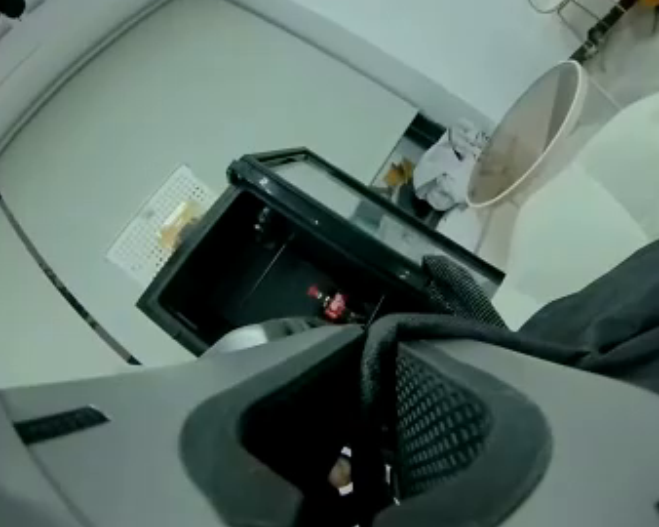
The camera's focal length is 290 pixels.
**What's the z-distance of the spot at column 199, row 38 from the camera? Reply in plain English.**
Relative to the camera, the spot at column 199, row 38 sits at a depth of 134.6 cm.

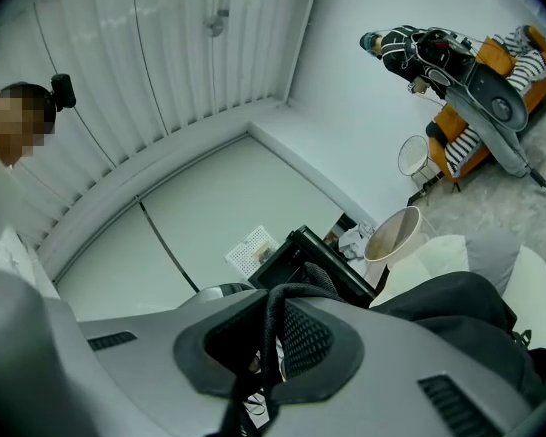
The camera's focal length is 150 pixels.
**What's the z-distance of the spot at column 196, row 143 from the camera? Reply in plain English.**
Relative to the camera, the spot at column 196, row 143 sits at a depth of 166.2 cm.

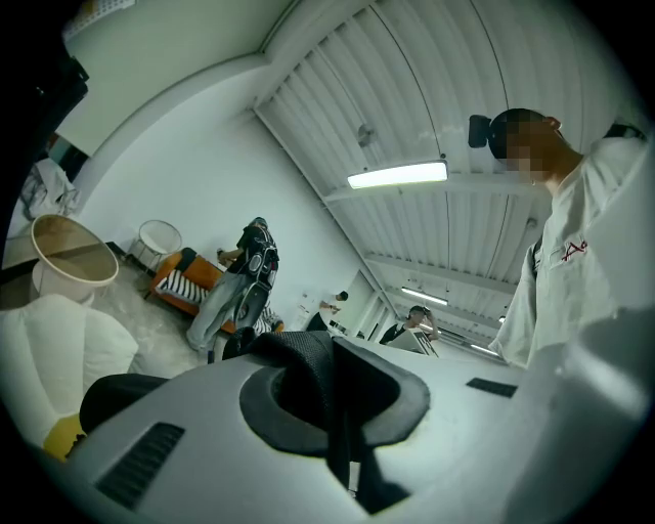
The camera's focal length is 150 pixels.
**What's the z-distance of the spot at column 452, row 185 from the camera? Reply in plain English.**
Relative to the camera, the spot at column 452, row 185 sits at a depth of 126.8 cm.

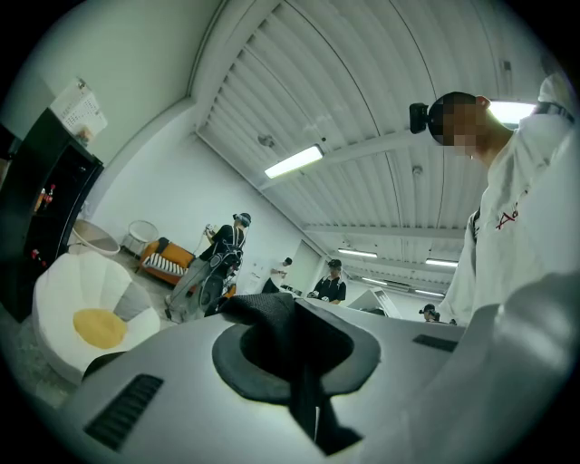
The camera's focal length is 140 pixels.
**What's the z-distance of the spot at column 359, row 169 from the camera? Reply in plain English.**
Relative to the camera, the spot at column 359, row 169 sits at a depth of 184.4 cm.

